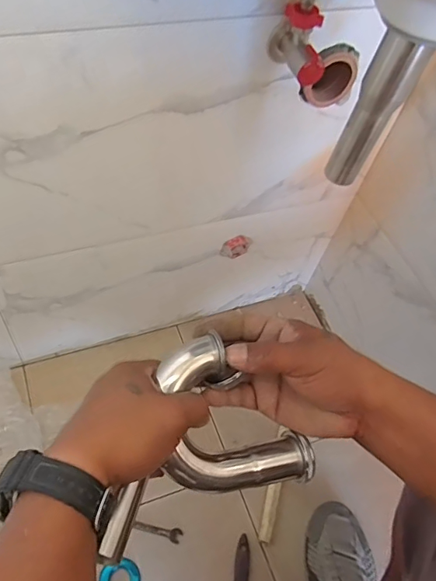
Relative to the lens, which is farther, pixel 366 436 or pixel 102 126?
pixel 102 126

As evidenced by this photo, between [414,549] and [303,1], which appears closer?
[303,1]

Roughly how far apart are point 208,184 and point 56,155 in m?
0.23

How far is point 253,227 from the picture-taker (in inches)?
31.94

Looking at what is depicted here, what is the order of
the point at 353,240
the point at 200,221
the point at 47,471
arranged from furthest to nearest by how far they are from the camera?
the point at 353,240
the point at 200,221
the point at 47,471

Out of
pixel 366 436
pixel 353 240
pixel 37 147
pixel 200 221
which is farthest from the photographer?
pixel 353 240

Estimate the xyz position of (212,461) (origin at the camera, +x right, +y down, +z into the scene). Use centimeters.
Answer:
(-0.4, 13.1, 35.7)

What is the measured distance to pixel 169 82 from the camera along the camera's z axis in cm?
49.4

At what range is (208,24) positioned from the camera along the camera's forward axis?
46.6 centimetres

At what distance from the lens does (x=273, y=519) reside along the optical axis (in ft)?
2.48

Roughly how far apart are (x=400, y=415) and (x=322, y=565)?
0.47 m

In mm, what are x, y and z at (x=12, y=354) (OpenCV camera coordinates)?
(-365, 114, 810)

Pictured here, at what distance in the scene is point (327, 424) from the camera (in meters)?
0.37

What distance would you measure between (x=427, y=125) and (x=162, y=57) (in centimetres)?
37.1

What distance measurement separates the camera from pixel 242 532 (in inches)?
29.71

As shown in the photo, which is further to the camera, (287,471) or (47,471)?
(287,471)

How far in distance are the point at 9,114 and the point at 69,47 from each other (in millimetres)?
89

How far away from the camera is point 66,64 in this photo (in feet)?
1.43

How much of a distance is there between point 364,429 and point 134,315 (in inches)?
22.62

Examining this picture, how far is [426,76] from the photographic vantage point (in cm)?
62.8

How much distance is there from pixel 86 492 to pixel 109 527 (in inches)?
2.74

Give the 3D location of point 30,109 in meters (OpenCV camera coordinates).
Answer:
(-0.186, -0.180, 0.457)

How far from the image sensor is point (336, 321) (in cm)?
93.8
